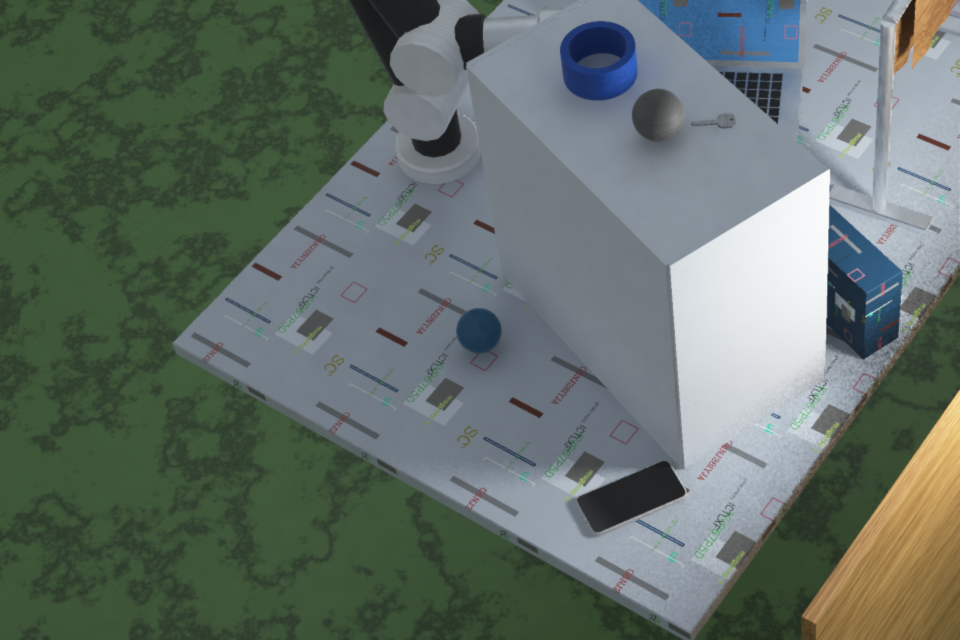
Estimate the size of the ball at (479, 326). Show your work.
Physical size ≈ 6.5 cm
Opposite edges: (479, 308), (479, 353)
Size in pixels = 353 − 308 = 45 px
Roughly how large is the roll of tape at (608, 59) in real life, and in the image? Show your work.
Physical size ≈ 9.8 cm
Opposite edges: (561, 63), (636, 57)
Size in pixels = √((636 − 561)² + (63 − 57)²) = 75 px
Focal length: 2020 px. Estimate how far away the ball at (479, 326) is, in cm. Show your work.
Distance from the camera = focal length × physical size / size in pixels = 2020 × 6.5 / 45 = 291.8 cm
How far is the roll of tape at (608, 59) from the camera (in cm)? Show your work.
Distance from the camera = focal length × physical size / size in pixels = 2020 × 9.8 / 75 = 263.9 cm
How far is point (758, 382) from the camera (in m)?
2.758
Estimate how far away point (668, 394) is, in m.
2.684
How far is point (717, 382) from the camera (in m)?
2.695
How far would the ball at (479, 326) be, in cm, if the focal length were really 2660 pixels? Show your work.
Distance from the camera = focal length × physical size / size in pixels = 2660 × 6.5 / 45 = 384.2 cm
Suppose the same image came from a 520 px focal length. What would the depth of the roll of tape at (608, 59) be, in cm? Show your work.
Distance from the camera = focal length × physical size / size in pixels = 520 × 9.8 / 75 = 67.9 cm
